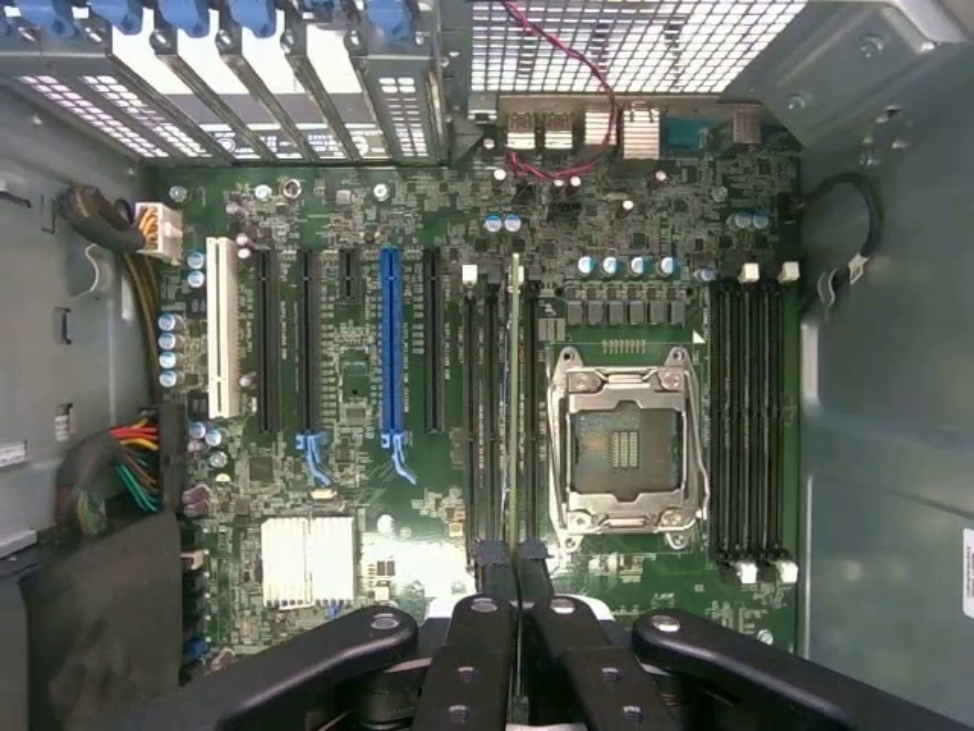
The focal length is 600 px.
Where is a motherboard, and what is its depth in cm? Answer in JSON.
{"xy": [428, 361], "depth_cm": 29.9}
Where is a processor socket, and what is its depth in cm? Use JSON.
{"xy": [627, 472], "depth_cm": 30.2}
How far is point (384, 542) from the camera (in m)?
0.302
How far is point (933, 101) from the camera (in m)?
0.203
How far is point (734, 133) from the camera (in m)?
0.278
